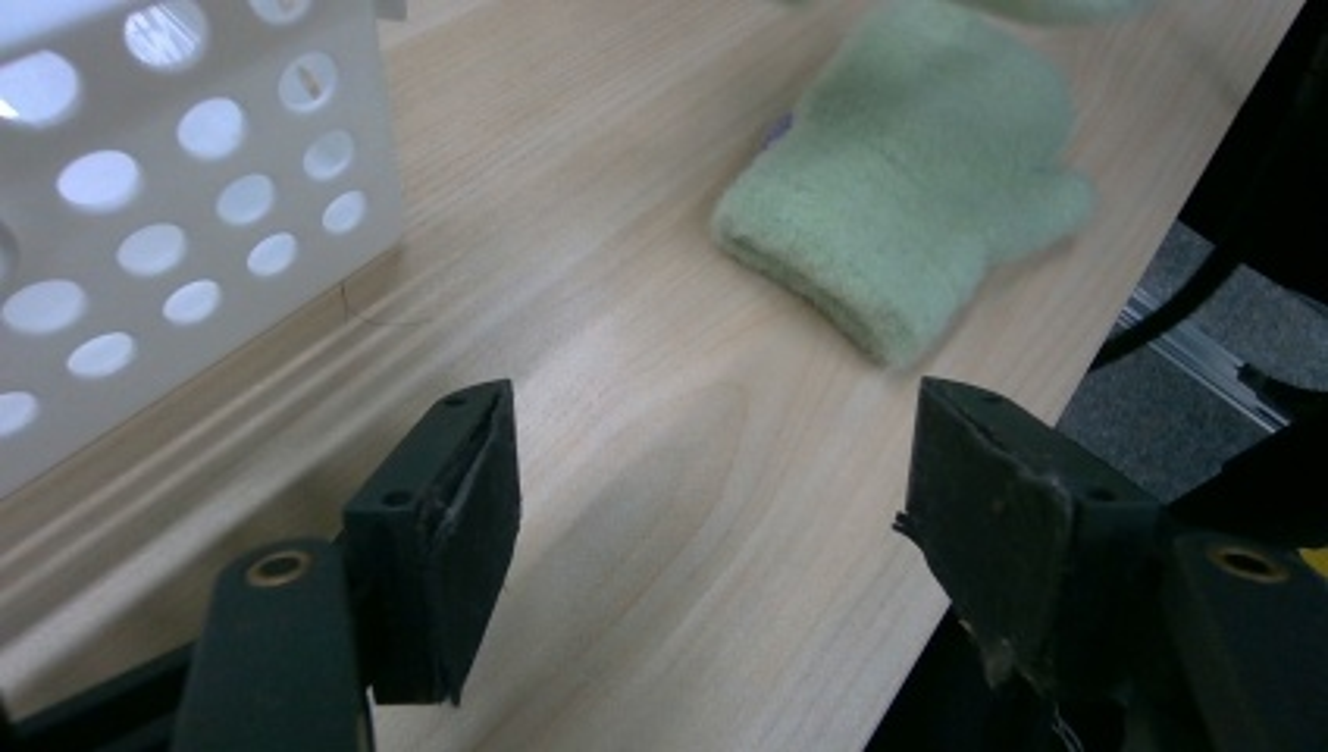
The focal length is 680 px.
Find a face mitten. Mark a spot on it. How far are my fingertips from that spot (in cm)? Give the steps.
Where the fingertips would meet: at (725, 415), depth ≈ 11.2 cm
Face mitten: at (909, 186), depth ≈ 16.5 cm
Ahead = object depth − fingertip depth = 16.5 − 11.2 = 5.3 cm
Right of the fingertips ≈ 5.0 cm
Down from the fingertips ≈ -5.3 cm
Distance = √(ahead² + right² + down²) = √(5.3² + 5.0² + (-5.3)²) = 9.0 cm
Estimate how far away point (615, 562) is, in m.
0.13
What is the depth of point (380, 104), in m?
0.11
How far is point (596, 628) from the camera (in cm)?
12.1
